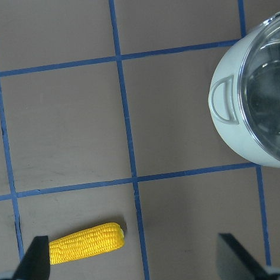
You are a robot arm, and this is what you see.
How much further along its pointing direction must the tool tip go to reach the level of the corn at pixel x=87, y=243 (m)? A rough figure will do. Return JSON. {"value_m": 0.32}
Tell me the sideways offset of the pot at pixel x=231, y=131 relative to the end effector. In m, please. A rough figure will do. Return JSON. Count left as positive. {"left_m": -0.19}
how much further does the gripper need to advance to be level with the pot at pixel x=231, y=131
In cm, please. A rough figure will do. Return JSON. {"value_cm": 29}
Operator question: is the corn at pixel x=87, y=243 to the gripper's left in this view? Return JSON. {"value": true}
